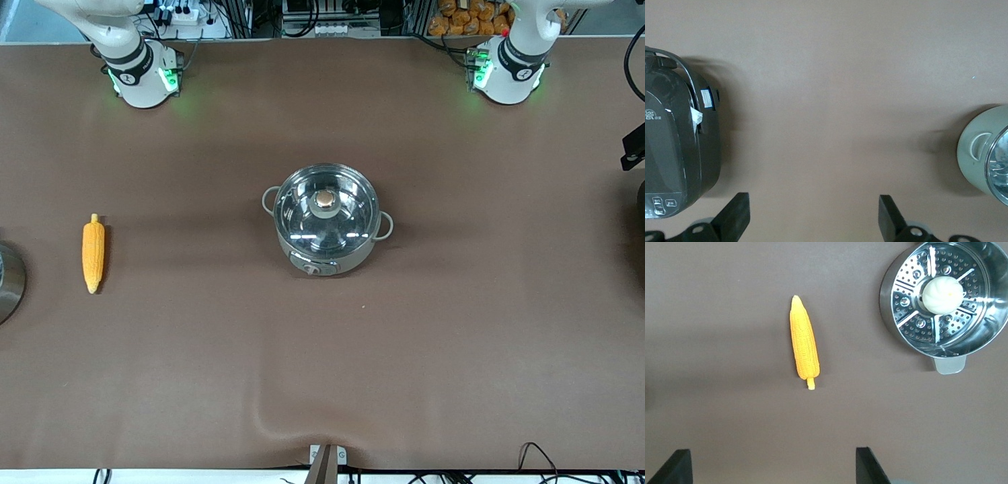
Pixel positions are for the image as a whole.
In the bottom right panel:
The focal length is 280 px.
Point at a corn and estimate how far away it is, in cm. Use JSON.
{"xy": [805, 345], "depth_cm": 59.0}
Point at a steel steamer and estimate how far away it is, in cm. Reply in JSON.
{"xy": [950, 295], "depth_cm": 55.4}
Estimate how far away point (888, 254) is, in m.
0.583
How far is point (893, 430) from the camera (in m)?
0.666
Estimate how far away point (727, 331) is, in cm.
62.4
